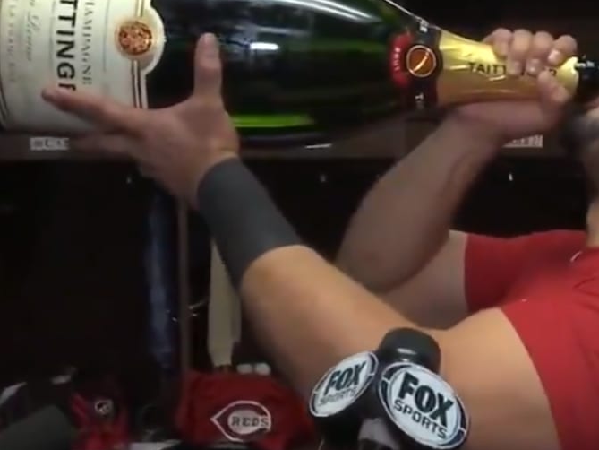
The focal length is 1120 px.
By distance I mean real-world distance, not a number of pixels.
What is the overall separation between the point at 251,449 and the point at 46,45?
75.3 inches

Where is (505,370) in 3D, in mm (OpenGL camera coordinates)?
(128, -91, -694)

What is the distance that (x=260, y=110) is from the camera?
1.10m

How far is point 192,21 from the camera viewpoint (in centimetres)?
103

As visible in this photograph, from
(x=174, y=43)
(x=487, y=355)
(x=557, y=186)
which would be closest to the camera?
(x=487, y=355)

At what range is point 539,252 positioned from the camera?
44.2 inches

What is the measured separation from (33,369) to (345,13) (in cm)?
270

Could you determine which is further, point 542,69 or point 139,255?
point 139,255

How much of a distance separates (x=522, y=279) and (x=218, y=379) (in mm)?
2053

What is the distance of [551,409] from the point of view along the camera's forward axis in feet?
2.27

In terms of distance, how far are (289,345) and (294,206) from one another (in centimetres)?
279

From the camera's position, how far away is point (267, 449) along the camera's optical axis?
9.56ft

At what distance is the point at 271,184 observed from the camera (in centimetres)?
345

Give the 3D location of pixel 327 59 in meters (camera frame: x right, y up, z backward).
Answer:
(0.03, 0.16, -1.11)

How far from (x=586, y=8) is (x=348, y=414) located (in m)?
2.96

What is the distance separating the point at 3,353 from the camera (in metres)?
3.57

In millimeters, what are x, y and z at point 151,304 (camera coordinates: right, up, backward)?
(-418, -225, -3278)

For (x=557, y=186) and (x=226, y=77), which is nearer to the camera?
(x=226, y=77)

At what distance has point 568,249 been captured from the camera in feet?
3.59

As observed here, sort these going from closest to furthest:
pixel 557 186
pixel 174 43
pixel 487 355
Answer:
1. pixel 487 355
2. pixel 174 43
3. pixel 557 186

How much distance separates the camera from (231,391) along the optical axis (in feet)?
9.97

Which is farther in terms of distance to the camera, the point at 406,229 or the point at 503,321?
the point at 406,229

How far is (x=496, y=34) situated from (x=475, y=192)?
2.48 m
